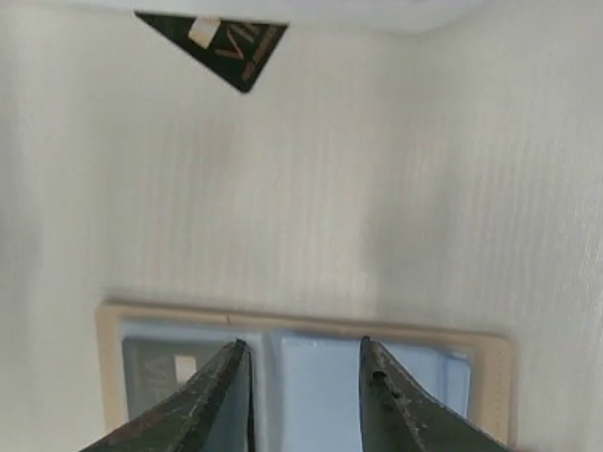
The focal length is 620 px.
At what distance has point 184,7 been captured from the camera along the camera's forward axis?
22.1 cm

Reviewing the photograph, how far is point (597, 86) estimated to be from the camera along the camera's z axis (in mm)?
181

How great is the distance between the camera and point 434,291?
206 mm

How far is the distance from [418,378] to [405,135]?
0.081 m

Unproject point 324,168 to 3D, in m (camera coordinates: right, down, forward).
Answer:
(0.008, -0.019, 0.212)

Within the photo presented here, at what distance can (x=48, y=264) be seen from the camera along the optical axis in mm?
259

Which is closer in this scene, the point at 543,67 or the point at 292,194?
the point at 543,67

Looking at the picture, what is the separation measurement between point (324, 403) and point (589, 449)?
3.53 inches

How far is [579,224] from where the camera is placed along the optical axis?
0.187m

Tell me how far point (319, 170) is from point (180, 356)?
0.090 m

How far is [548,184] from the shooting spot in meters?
0.189

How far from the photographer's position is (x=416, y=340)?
20.8 centimetres

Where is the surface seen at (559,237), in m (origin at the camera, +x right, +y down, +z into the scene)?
(0.080, 0.003, 0.190)

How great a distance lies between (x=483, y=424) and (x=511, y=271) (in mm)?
53

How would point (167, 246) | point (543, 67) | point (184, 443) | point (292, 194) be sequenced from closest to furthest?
point (184, 443) → point (543, 67) → point (292, 194) → point (167, 246)

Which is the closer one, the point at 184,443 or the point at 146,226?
the point at 184,443

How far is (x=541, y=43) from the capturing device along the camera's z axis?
18.4 cm

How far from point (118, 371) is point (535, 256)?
165mm

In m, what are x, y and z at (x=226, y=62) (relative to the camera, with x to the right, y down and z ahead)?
(-0.026, -0.056, 0.219)

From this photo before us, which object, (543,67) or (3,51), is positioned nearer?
(543,67)

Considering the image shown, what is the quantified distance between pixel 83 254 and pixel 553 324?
17.9cm

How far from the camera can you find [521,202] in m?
0.192

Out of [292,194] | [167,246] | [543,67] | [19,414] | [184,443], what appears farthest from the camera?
[19,414]
